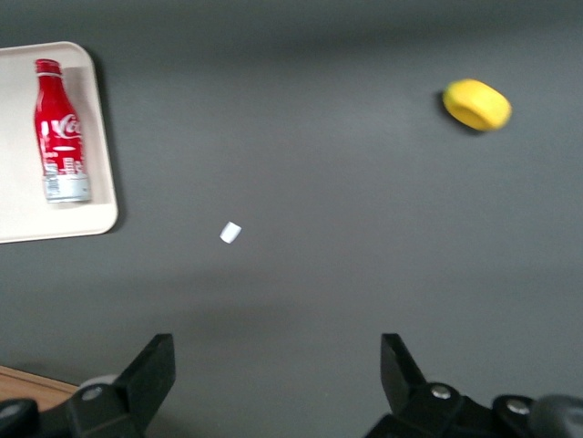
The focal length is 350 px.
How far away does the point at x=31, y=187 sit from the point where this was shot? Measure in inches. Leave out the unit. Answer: 20.4
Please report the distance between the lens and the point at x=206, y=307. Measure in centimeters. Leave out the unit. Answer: 53.3
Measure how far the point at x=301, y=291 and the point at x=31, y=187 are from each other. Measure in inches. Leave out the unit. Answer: 17.0
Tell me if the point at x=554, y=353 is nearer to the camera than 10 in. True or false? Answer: False.
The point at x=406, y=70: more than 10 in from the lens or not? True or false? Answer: True.
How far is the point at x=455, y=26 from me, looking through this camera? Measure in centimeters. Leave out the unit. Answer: 46.8
